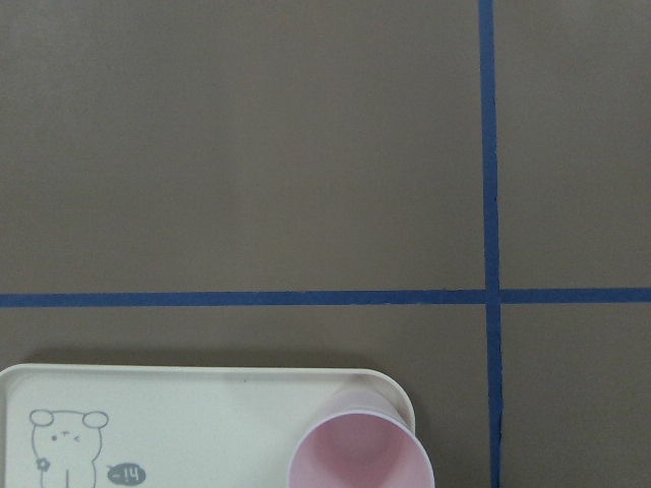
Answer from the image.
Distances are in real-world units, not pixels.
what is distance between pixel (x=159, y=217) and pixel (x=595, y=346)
About 31.8 cm.
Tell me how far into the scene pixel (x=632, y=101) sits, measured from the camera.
About 32.4 cm.
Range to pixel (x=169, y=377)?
About 33.7 cm.
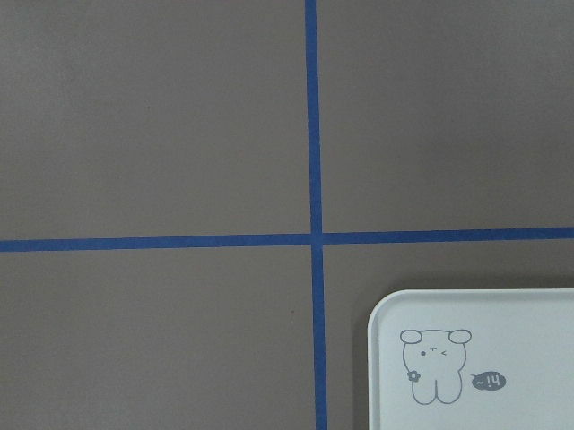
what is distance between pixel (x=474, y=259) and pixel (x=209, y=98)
About 26.8 cm.
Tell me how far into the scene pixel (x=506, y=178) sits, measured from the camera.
About 35.8 cm.
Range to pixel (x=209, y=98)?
About 36.5 cm.
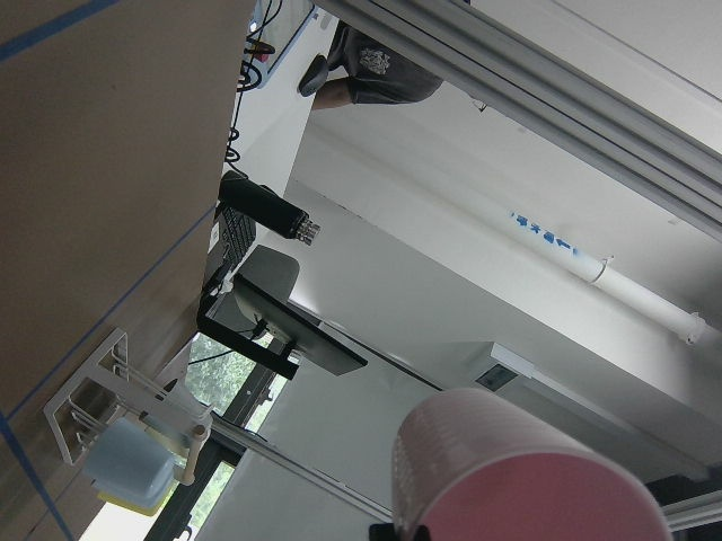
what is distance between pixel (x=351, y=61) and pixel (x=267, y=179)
About 47.7 cm.
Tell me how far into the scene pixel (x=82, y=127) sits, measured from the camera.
About 40.1 cm.
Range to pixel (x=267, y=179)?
About 142.9 cm.
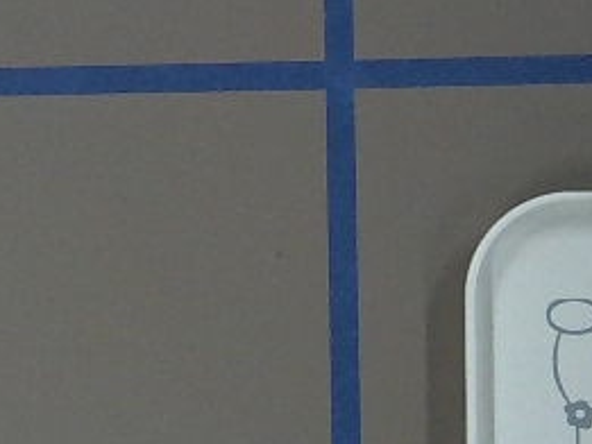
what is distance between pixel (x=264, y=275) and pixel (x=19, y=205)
About 8.8 cm.
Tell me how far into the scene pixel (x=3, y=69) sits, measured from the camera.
About 36.3 cm.
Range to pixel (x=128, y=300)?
About 36.1 cm.
